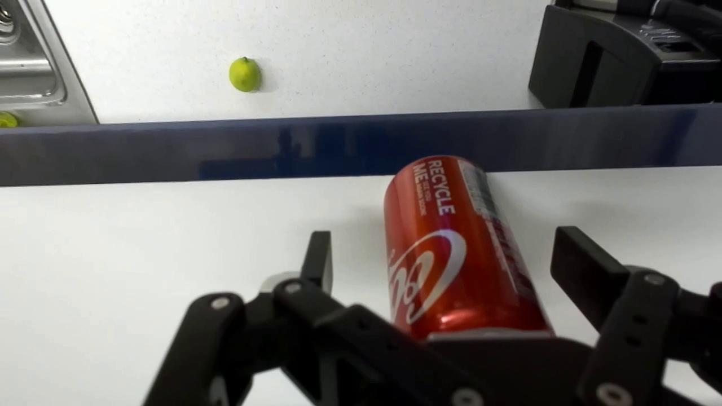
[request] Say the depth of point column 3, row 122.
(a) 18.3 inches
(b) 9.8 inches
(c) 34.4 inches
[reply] (c)
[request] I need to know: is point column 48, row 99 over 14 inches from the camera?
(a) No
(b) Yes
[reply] (b)
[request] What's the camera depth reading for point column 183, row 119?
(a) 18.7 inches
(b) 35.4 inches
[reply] (b)
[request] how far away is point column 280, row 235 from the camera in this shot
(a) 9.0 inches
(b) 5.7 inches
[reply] (a)
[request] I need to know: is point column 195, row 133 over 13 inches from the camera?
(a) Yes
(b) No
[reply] (b)
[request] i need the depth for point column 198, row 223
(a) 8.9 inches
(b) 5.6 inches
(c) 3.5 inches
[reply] (a)
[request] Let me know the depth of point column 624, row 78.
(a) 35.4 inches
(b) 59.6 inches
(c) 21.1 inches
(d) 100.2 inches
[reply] (c)
